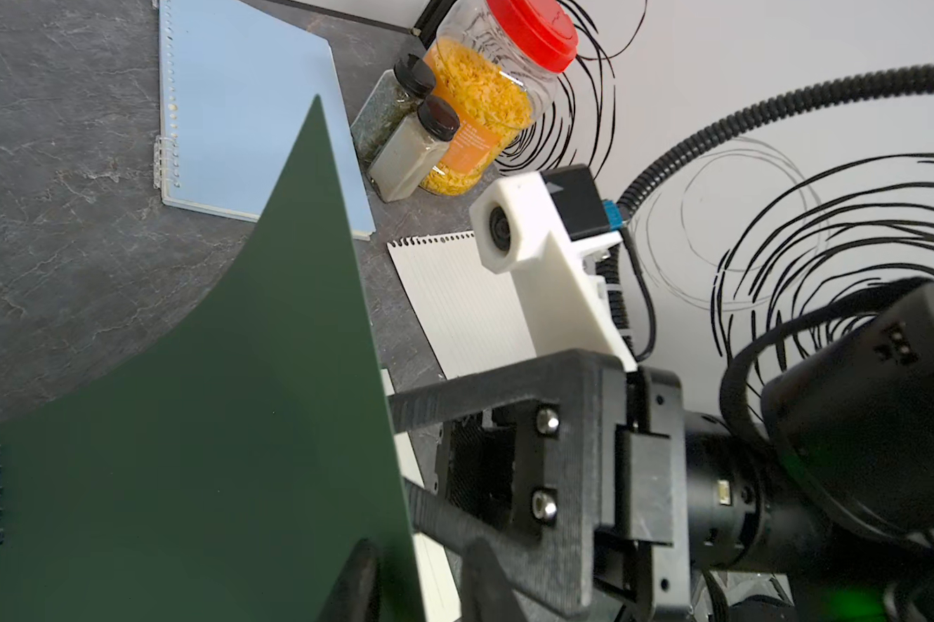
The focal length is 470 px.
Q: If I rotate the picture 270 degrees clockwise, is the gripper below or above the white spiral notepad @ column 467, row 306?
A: below
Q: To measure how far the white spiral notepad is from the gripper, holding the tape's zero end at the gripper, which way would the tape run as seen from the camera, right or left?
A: right
